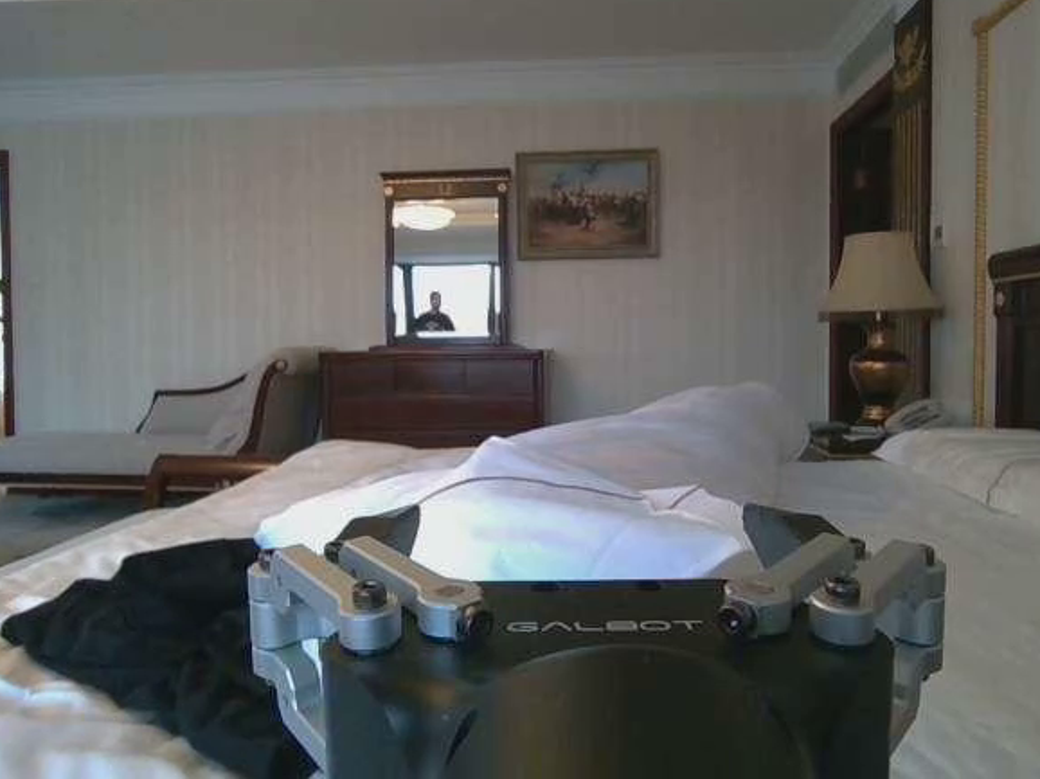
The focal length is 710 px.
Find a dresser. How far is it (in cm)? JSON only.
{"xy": [416, 396], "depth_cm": 360.9}
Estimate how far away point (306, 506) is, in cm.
74.8
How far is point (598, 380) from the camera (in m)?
4.006
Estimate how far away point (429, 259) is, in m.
4.022
